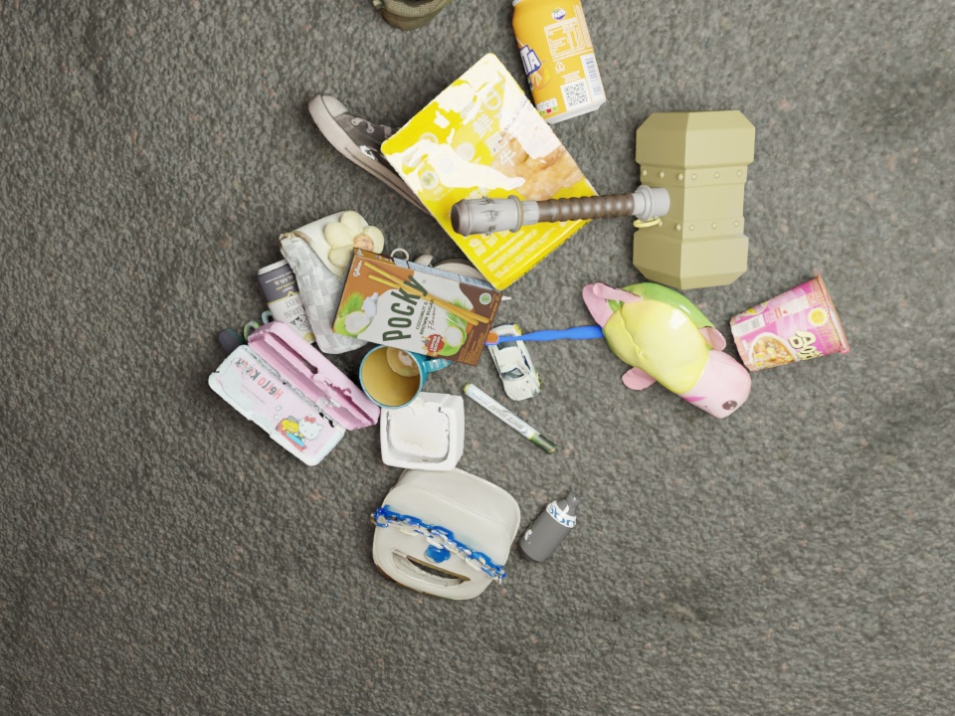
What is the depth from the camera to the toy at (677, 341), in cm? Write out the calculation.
Edge pixels: (593, 283), (722, 418)
Physical size across the line of sight ≈ 22.3 cm
Size in the image = √((722 - 593)² + (418 - 283)²) = 187 px
Focal length ≈ 910 px
Distance = focal length × physical size / size in the image = 910 × 22.3 / 187 = 108.5 cm
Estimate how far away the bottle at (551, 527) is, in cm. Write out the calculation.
Edge pixels: (575, 496), (525, 557)
Physical size across the line of sight ≈ 10.5 cm
Size in the image = √((575 - 525)² + (557 - 496)²) = 79 px
Distance = focal length × physical size / size in the image = 910 × 10.5 / 79 = 120.9 cm
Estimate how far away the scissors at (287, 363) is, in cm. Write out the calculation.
Edge pixels: (252, 331), (338, 407)
Physical size across the line of sight ≈ 16.1 cm
Size in the image = √((338 - 252)² + (407 - 331)²) = 115 px
Distance = focal length × physical size / size in the image = 910 × 16.1 / 115 = 127.4 cm
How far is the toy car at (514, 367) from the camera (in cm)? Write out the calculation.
Edge pixels: (499, 325), (527, 399)
Physical size across the line of sight ≈ 10.2 cm
Size in the image = √((527 - 499)² + (399 - 325)²) = 79 px
Distance = focal length × physical size / size in the image = 910 × 10.2 / 79 = 117.5 cm
